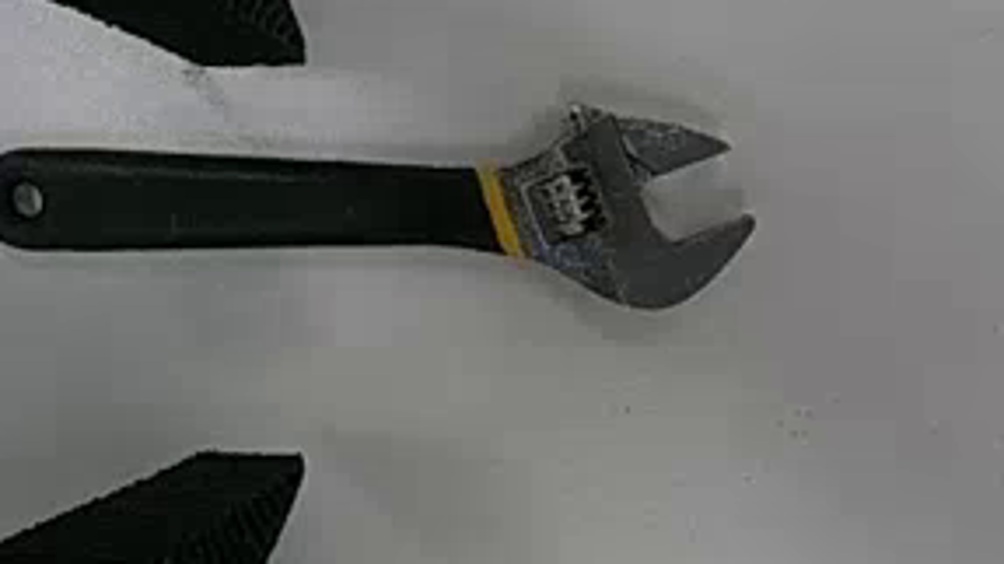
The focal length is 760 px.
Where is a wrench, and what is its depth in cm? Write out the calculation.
Pixel: (550, 211)
Opposite edges: (11, 151), (753, 220)
Span in the image = sqrt((753 - 11)^2 + (220 - 151)^2) = 745 px
Physical span: about 18.5 cm
Distance = focal length * physical span / span in the image = 760 * 18.5 / 745 = 18.9 cm
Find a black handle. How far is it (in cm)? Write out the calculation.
Pixel: (61, 201)
Opposite edges: (237, 159), (237, 246)
Span in the image = 246 - 159 = 87 px
Physical span: about 2.2 cm
Distance = focal length * physical span / span in the image = 760 * 2.2 / 87 = 19.2 cm
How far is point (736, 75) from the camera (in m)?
0.192
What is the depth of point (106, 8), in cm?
13.5
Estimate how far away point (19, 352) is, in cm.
20.0
